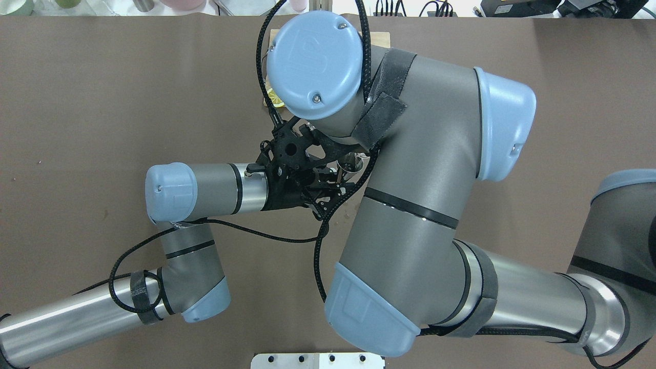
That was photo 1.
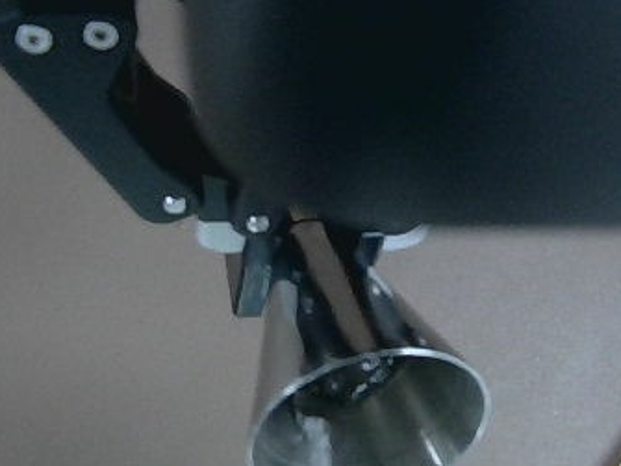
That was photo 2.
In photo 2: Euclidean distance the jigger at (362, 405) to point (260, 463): 0.027 m
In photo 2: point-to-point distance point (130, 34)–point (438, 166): 0.089 m
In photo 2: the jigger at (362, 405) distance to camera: 0.186 m
